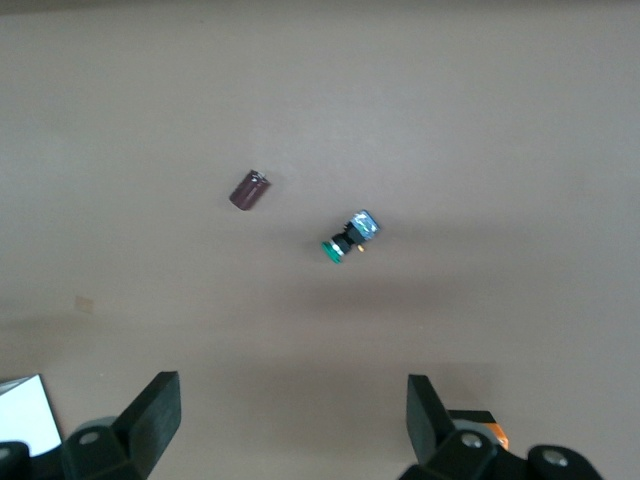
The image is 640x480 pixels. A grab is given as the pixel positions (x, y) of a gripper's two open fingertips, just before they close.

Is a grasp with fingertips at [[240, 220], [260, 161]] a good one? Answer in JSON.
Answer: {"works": true}

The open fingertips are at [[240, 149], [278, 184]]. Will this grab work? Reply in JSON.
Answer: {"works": false, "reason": "slips"}

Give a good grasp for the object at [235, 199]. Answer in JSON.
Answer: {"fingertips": [[236, 179], [264, 202]]}

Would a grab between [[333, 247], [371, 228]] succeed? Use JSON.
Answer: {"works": false, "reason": "too_narrow"}

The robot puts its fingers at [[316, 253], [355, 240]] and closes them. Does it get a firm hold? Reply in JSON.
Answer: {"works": false, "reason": "finger_hits_object"}

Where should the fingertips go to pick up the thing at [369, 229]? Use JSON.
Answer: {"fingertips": [[338, 221], [366, 254]]}

